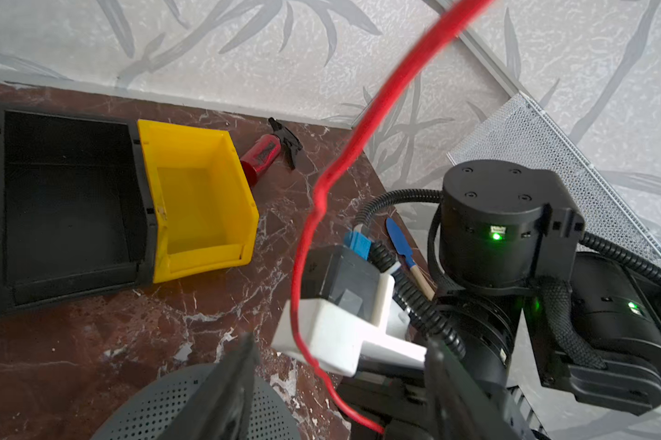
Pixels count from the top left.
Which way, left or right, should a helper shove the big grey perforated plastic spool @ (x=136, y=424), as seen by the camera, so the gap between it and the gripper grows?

Left.

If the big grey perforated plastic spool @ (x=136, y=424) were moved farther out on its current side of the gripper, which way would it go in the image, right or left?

Left.

